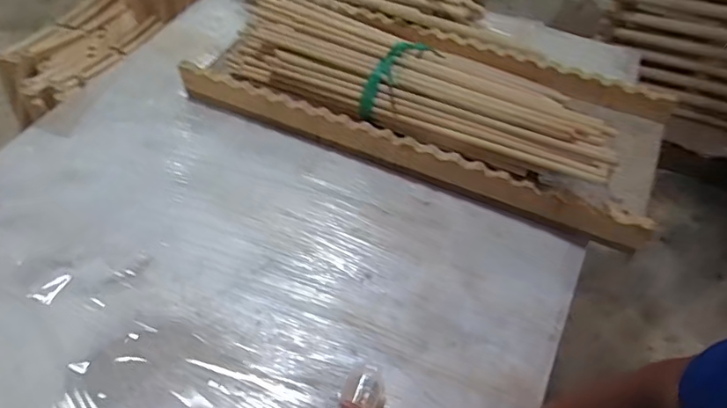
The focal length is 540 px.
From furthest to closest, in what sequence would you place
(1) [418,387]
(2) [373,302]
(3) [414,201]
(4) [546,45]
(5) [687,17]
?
1. (5) [687,17]
2. (4) [546,45]
3. (3) [414,201]
4. (2) [373,302]
5. (1) [418,387]

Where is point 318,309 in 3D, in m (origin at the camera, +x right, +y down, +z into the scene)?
(-0.065, 0.151, 0.774)

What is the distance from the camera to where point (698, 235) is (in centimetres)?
182.0

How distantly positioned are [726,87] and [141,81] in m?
1.787

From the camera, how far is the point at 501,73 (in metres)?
0.987

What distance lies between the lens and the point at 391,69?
91.9 cm

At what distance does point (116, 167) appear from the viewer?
94.8cm

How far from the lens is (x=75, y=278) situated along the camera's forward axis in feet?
2.620

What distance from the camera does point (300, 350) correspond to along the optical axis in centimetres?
73.4

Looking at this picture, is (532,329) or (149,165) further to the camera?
(149,165)

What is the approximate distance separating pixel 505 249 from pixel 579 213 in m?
0.124

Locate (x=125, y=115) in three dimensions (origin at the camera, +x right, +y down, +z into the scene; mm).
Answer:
(-452, -168, 1023)

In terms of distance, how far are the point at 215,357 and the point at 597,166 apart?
0.607 metres

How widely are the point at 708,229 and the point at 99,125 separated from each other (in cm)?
185.7

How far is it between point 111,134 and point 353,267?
53.2cm

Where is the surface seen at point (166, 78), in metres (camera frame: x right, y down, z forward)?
(-0.405, -0.258, 1.108)

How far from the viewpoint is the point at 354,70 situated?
93.6 cm

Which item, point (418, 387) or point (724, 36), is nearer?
point (418, 387)

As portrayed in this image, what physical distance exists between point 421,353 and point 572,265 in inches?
11.01

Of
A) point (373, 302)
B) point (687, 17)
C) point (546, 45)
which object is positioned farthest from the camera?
point (687, 17)

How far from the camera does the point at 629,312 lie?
1.654 metres

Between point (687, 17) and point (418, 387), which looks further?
point (687, 17)

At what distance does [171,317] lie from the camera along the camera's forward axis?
2.483 ft
